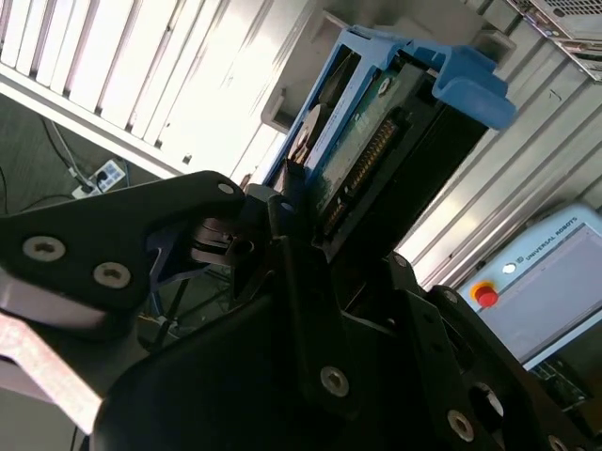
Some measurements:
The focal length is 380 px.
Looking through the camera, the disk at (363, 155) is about 11.1 cm away.
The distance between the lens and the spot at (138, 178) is 139.0 cm.
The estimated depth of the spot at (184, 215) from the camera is 9.3 cm.
